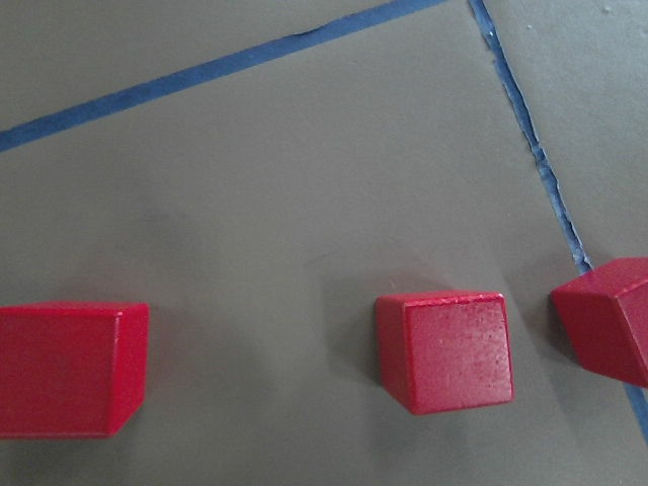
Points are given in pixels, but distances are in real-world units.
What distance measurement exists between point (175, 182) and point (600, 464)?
28.5cm

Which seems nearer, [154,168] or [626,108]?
[154,168]

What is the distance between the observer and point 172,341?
0.241 metres

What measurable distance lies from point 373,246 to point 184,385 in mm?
122

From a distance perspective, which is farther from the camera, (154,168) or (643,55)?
(643,55)

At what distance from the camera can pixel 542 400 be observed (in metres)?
0.266

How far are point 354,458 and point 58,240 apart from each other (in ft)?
0.621

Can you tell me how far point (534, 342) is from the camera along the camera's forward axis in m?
0.268

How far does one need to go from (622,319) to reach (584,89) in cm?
14.3

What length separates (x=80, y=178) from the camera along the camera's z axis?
0.239 metres

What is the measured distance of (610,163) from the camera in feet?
0.925

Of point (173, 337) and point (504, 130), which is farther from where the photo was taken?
point (504, 130)

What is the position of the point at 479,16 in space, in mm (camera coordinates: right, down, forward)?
(91, -134, 276)

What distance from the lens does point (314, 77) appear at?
0.260 m

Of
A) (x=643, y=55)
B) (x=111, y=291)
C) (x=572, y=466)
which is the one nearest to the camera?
(x=111, y=291)

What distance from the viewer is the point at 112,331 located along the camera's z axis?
19.3cm

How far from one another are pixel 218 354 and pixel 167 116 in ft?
0.417

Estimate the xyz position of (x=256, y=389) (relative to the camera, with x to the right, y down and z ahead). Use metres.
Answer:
(-0.035, 0.075, 0.245)

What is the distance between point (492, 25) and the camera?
0.908 feet

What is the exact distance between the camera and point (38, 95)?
23.9 centimetres

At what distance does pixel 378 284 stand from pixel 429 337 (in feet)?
0.182

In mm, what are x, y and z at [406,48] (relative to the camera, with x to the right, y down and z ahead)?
(47, -113, 268)

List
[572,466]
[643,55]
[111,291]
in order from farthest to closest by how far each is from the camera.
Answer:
1. [643,55]
2. [572,466]
3. [111,291]
